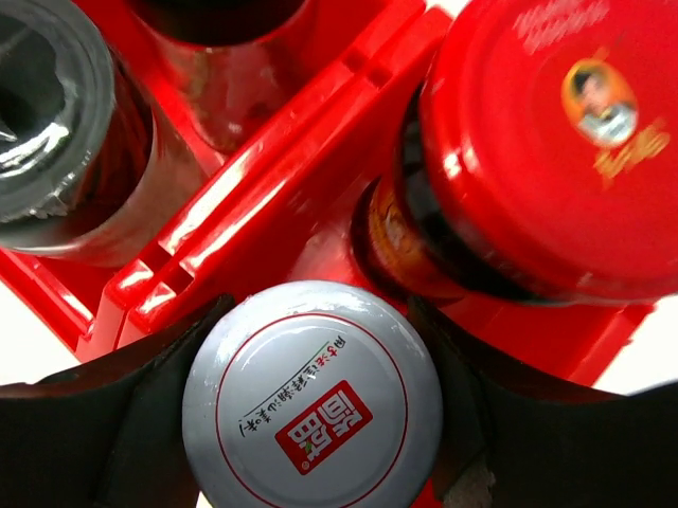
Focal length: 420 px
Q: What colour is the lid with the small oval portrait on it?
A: The lid with the portrait is red.
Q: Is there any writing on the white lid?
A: Yes, the white lid has writing printed on it.
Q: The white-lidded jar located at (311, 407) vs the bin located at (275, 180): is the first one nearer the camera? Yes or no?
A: yes
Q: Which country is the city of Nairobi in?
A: Nairobi is in Kenya.
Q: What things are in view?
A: Jars, other containers and plastic bins.
